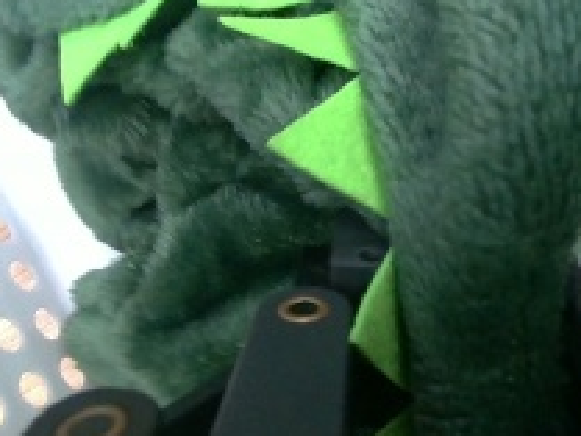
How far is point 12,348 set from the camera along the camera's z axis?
150mm

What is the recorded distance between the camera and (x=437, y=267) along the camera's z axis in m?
0.068

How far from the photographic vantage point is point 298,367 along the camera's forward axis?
66mm

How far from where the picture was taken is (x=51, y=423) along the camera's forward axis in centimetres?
6.4

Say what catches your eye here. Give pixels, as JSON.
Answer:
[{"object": "plush toy", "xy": [198, 165]}]

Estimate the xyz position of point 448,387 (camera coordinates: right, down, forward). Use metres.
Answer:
(0.019, 0.020, 0.071)

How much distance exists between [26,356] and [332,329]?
0.345 ft

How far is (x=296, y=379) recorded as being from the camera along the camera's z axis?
0.064m

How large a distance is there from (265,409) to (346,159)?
34 mm

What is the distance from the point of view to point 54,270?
177mm

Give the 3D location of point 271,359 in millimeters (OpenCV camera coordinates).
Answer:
(-2, 15, 68)

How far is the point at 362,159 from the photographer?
0.079 meters

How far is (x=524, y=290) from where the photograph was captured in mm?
66
